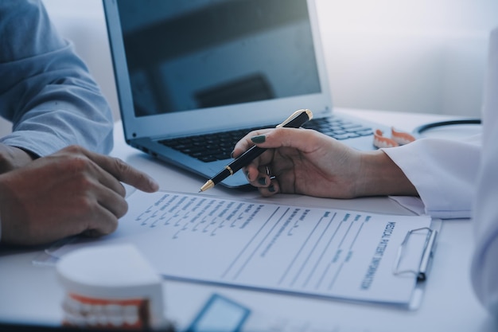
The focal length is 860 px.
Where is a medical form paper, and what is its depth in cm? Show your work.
Pixel: (271, 244)
Edge pixels: (55, 251), (418, 263)
Size in the image = √((418 - 55)² + (263 - 251)²) = 363 px
Actual size ≈ 27.7 cm
Depth = focal length · actual size / size in the image = 860 · 27.7 / 363 = 65.6 cm
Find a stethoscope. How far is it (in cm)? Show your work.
Pixel: (442, 124)
Edge pixels: (414, 130), (480, 119)
Size in the image = √((480 - 414)² + (130 - 119)²) = 67 px
Actual size ≈ 7.7 cm
Depth = focal length · actual size / size in the image = 860 · 7.7 / 67 = 98.8 cm
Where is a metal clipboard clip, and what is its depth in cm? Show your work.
Pixel: (422, 258)
Edge pixels: (408, 272), (429, 228)
Size in the image = √((429 - 408)² + (272 - 228)²) = 49 px
Actual size ≈ 3.7 cm
Depth = focal length · actual size / size in the image = 860 · 3.7 / 49 = 64.9 cm
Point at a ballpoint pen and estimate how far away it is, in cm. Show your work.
Pixel: (255, 150)
Edge pixels: (199, 191), (310, 111)
Size in the image = √((310 - 199)² + (191 - 111)²) = 137 px
Actual size ≈ 12.2 cm
Depth = focal length · actual size / size in the image = 860 · 12.2 / 137 = 76.6 cm
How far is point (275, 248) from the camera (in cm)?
65.3
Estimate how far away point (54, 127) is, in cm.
82.8
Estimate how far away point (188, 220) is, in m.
0.707
